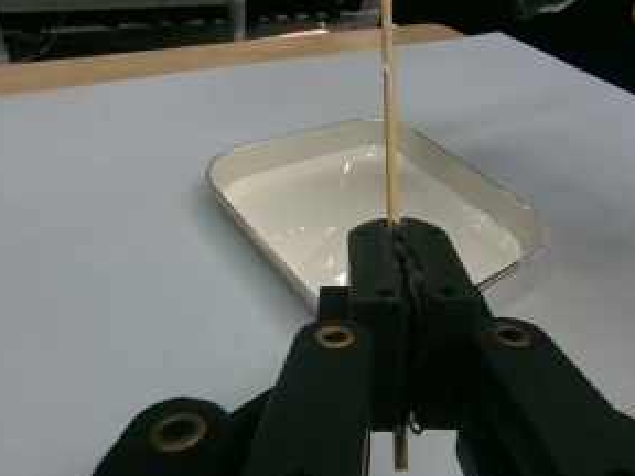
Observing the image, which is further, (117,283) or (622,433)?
(117,283)

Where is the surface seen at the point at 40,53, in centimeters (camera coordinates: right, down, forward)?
(-95.1, -63.5, 171.4)

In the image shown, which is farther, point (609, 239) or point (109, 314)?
point (609, 239)

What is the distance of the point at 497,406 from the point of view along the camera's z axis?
0.059 metres

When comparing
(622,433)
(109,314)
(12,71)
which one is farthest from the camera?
(12,71)

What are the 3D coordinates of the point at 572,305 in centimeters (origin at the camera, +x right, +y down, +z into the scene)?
(13.4, 3.5, 24.2)

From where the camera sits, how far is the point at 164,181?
0.922 ft

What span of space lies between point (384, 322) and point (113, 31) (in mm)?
2174

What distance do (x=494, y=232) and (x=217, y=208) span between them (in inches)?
6.34

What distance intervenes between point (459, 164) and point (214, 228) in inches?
6.13

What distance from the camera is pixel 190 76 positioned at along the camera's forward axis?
38.9 cm

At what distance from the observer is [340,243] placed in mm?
256

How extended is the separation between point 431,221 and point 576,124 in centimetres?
23.2

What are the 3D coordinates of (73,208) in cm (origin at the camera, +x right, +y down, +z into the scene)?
(-12.6, -1.5, 25.6)

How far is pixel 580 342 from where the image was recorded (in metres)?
0.223

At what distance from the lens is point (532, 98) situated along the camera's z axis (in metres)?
0.448

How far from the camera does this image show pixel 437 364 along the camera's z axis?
0.243 ft

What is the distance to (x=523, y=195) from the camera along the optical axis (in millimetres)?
317

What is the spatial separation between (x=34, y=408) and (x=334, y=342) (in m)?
0.152

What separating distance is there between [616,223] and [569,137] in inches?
4.66

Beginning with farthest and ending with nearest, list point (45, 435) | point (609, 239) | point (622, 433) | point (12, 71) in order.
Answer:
point (12, 71), point (609, 239), point (45, 435), point (622, 433)

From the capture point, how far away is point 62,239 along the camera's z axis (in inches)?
9.36

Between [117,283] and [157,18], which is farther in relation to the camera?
[157,18]
